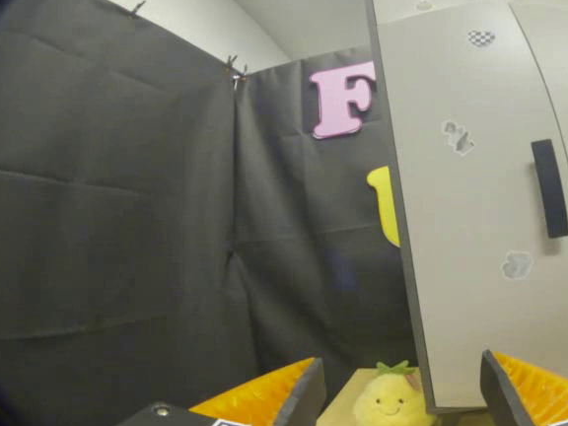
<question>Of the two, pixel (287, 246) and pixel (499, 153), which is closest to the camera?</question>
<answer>pixel (499, 153)</answer>
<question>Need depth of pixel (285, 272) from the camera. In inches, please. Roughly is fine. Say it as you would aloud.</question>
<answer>forty-four inches</answer>
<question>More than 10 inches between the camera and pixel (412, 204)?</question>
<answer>yes</answer>
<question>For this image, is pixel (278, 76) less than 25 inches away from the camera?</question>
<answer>no</answer>
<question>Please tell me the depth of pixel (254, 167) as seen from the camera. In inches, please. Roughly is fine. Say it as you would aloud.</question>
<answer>forty-eight inches</answer>
